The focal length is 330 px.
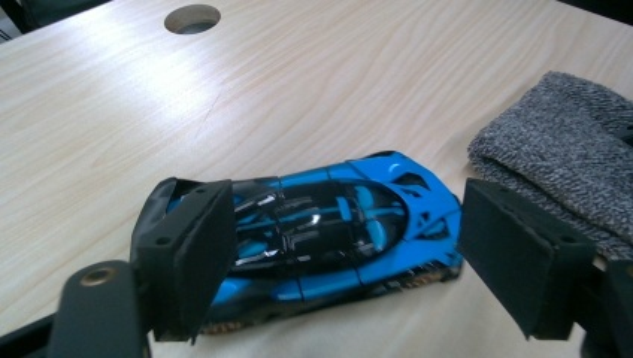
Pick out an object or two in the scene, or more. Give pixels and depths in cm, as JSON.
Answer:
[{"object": "blue toy car", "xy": [329, 230], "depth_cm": 13.8}]

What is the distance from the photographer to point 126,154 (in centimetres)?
20.2

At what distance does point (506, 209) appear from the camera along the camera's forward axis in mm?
80

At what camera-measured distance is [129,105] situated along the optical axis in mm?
227

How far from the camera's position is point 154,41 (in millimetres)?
269

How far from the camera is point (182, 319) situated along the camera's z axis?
2.64 inches

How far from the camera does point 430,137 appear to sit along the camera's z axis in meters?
0.21

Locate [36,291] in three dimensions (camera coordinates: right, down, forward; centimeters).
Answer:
(-13.5, 5.4, 15.5)

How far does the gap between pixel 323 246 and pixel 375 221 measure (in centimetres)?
2.7

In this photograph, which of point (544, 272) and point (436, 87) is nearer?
point (544, 272)

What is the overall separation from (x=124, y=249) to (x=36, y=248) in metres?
0.05

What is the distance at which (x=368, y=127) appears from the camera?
214mm

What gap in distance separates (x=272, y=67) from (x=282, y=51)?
21mm

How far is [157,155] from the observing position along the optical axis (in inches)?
7.93

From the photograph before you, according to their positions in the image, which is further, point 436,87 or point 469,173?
point 436,87

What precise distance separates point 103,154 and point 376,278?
0.18m

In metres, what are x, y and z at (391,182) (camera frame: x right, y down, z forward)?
(0.037, 0.002, 0.159)

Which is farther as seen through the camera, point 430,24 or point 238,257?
point 430,24
